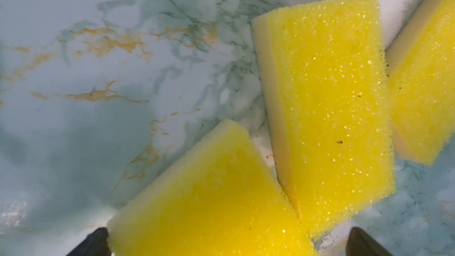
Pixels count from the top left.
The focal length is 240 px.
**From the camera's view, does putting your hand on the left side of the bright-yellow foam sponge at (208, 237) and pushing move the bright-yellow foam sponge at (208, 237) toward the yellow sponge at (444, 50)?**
Yes.

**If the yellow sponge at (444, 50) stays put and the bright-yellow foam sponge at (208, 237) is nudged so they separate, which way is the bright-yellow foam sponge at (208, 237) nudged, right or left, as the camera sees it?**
Left.

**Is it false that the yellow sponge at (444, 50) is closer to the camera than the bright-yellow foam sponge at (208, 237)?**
Yes.

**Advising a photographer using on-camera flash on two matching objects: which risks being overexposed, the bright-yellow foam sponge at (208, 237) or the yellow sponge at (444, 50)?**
The bright-yellow foam sponge.

